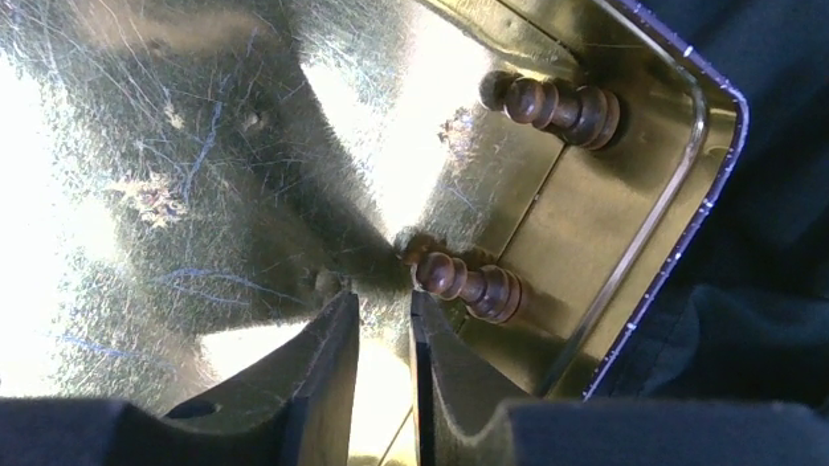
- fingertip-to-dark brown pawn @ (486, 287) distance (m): 0.029
